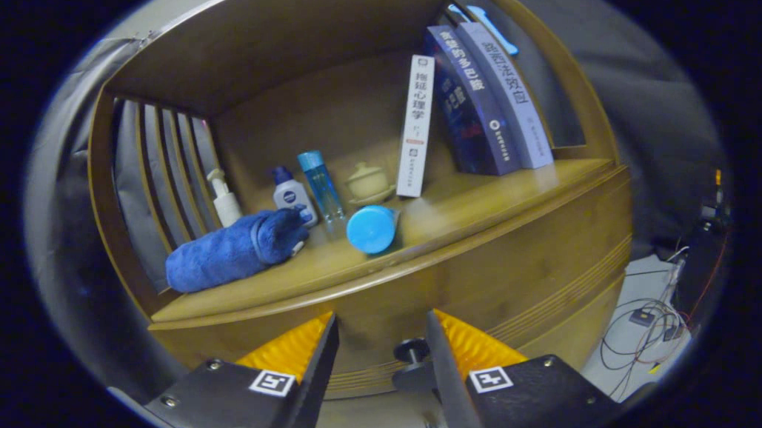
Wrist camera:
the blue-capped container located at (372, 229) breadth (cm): 3.0
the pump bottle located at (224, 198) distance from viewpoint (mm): 371
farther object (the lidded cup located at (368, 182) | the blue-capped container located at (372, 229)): lidded cup
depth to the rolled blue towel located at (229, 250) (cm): 19.7
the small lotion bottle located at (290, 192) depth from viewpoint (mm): 408
